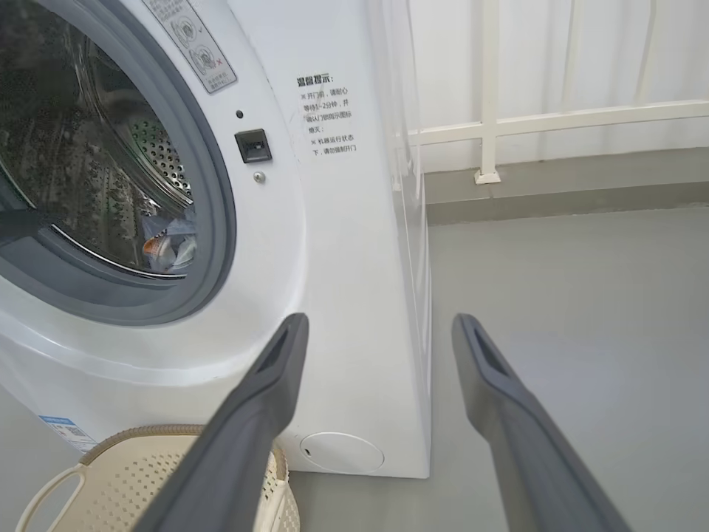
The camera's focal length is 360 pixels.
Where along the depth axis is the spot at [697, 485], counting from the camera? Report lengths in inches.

15.2 inches, roughly.

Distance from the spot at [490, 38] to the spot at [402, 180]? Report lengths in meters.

roughly 0.680 meters

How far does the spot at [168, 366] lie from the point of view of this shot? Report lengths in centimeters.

The spot at [168, 366] sits about 41.4 centimeters away.

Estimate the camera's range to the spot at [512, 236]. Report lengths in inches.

It's 35.1 inches away.

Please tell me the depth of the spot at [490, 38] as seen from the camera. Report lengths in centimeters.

74.2 centimeters, roughly.

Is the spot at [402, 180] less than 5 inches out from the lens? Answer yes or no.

no

